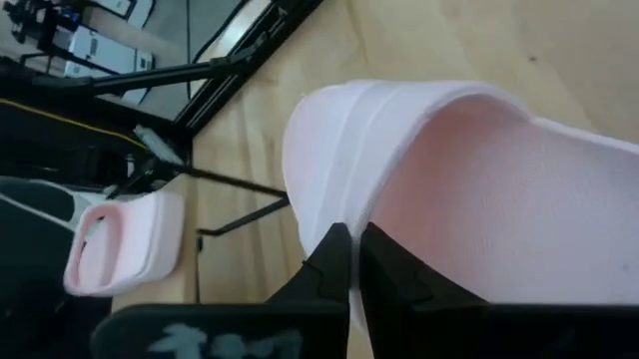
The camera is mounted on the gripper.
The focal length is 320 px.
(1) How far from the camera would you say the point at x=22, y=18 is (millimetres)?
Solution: 2915
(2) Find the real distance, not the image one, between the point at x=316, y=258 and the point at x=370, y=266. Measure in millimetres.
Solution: 15
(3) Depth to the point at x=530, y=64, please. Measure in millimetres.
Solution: 253
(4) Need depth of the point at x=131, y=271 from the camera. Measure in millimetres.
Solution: 295
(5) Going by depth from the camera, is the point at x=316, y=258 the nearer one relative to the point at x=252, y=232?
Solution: Yes
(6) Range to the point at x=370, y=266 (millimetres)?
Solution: 82
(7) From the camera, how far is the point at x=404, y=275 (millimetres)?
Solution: 68
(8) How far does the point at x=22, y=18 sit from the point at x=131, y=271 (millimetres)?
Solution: 3980
